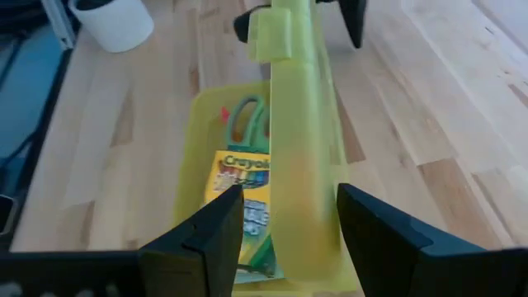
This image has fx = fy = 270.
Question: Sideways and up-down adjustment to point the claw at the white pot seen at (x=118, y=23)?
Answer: 244 mm left, 94 mm up

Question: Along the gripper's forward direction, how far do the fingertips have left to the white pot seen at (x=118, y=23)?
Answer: 350 mm

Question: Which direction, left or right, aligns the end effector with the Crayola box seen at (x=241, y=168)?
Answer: left

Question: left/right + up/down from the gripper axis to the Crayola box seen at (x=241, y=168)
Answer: 37 mm left, 46 mm down

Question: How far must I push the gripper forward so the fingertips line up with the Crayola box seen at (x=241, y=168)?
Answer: 125 mm

